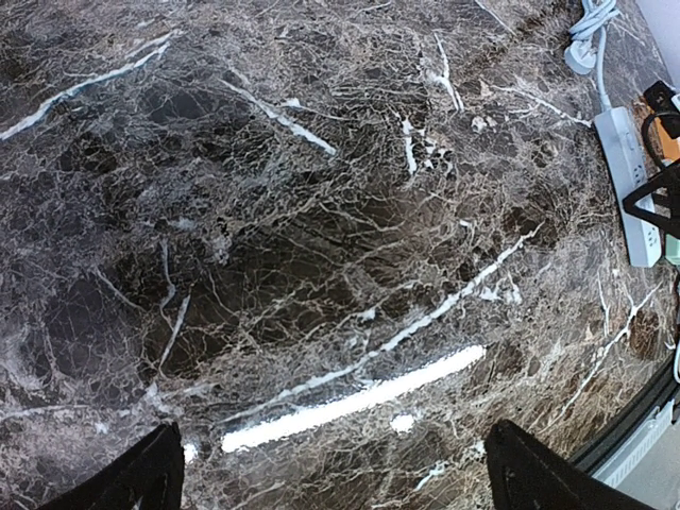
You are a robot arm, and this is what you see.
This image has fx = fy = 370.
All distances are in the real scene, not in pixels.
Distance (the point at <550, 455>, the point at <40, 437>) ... 26 centimetres
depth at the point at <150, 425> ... 18 centimetres
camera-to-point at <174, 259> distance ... 19 centimetres
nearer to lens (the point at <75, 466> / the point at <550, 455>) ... The point at <550, 455>
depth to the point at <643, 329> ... 32 centimetres
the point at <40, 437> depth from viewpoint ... 16 centimetres
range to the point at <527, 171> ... 27 centimetres
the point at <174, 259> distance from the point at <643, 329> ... 49 centimetres
